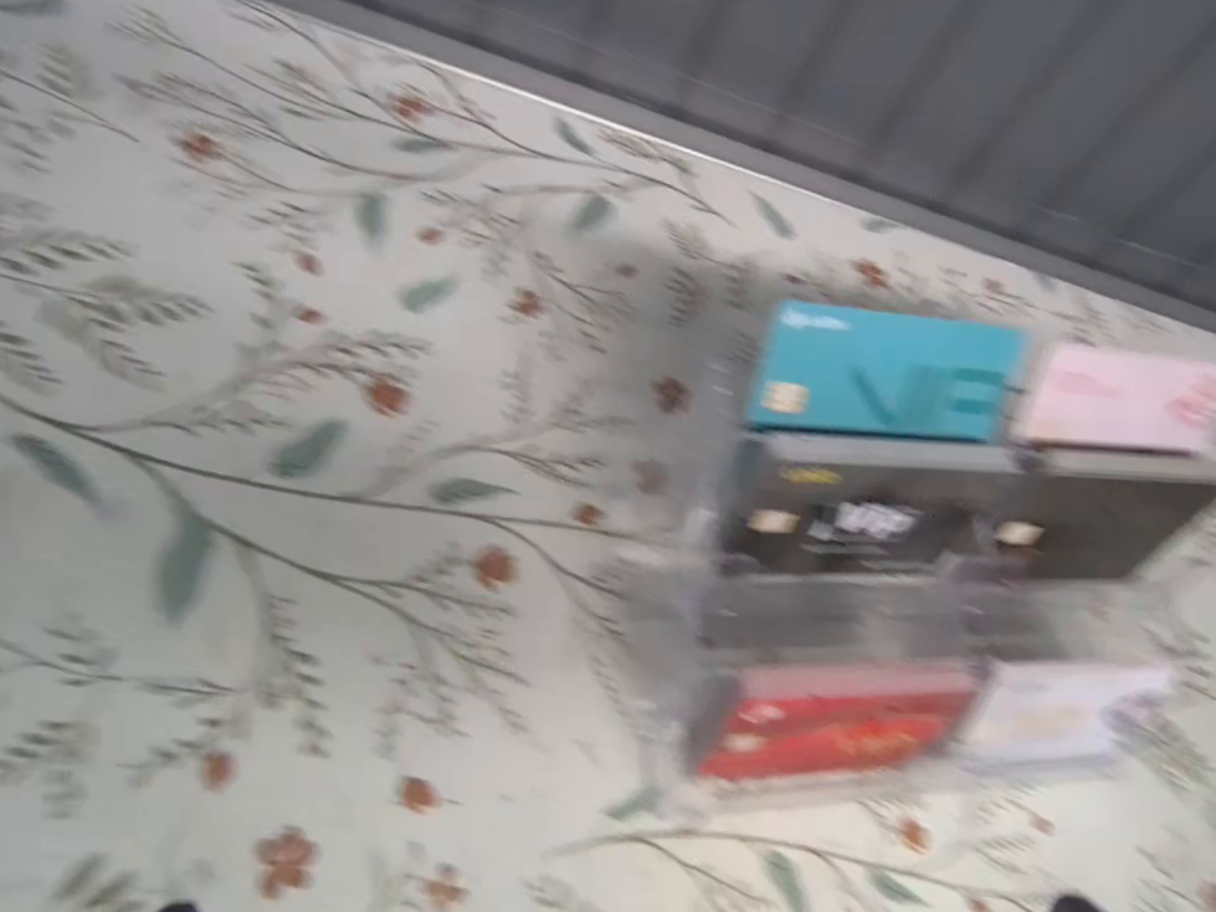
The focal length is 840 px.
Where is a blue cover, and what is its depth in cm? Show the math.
Position in the image: (855, 368)
Edge pixels: (878, 435), (893, 313)
Size in the image = √((893 - 878)² + (435 - 313)²) = 123 px
Real size ≈ 3.4 cm
Distance from the camera = focal length × real size / size in the image = 840 × 3.4 / 123 = 23.2 cm
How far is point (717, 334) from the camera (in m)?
0.379
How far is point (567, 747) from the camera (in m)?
0.276
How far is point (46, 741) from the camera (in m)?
0.232
